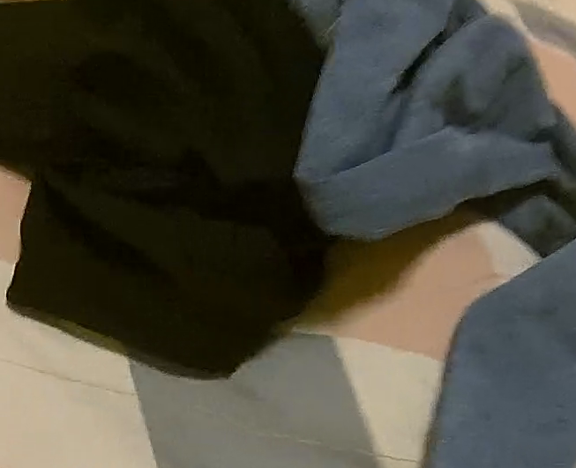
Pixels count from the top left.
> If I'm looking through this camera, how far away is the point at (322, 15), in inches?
15.1 inches
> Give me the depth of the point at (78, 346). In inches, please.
14.1 inches
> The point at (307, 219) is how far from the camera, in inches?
14.1 inches
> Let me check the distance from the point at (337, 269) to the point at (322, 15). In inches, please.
6.1 inches
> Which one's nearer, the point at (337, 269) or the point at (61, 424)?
The point at (61, 424)
